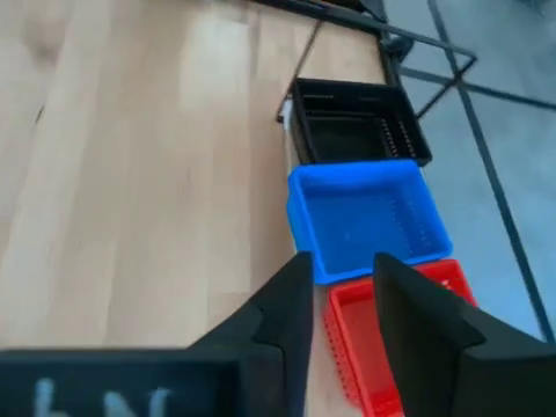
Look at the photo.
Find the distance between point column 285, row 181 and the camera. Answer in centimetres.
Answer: 47.8
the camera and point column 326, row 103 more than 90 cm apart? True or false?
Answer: false
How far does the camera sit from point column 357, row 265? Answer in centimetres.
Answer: 37.8
